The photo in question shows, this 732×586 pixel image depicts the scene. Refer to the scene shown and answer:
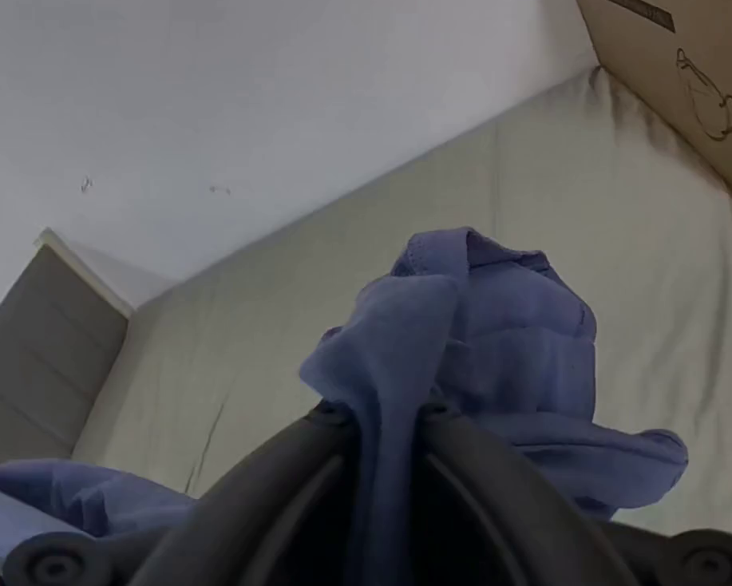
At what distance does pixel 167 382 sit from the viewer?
95.0 centimetres

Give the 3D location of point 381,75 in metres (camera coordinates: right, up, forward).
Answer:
(0.030, 0.445, 0.856)

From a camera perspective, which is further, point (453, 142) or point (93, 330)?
point (93, 330)

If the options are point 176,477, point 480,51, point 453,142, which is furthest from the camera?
point 453,142

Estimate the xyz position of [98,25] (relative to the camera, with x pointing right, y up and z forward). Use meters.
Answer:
(-0.604, 0.554, 0.761)

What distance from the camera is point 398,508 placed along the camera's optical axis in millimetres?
93

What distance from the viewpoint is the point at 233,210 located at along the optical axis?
109.7 centimetres

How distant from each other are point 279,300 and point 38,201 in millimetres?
851

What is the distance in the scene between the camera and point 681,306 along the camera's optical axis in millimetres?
433

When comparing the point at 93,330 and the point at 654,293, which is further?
the point at 93,330

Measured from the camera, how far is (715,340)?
1.268 feet

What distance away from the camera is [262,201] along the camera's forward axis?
42.45 inches

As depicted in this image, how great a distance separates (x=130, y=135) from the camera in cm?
95.4

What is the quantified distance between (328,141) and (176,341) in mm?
603

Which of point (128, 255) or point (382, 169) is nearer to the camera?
point (382, 169)

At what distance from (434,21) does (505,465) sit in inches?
35.45

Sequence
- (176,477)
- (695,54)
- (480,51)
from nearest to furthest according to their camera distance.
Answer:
(695,54) < (176,477) < (480,51)

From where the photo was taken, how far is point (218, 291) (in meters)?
1.095

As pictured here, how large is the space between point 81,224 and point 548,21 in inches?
52.26

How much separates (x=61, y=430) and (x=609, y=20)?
5.043 ft

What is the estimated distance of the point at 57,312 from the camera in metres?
1.117

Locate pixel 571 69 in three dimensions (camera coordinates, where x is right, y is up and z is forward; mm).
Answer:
(449, 467, 826)

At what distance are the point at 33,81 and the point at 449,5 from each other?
3.332 feet
